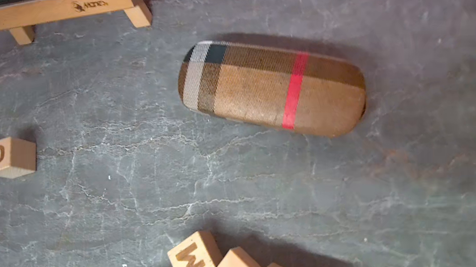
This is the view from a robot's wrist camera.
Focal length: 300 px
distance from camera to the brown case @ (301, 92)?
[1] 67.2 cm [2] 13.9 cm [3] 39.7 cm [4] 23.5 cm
4
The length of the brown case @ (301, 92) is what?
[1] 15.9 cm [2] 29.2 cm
1
